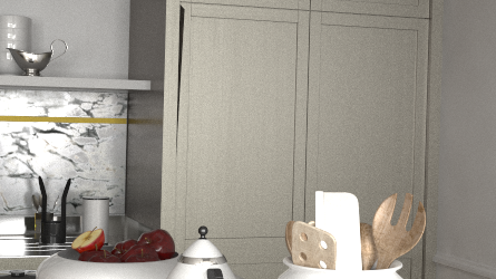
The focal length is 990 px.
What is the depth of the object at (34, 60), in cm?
339.6
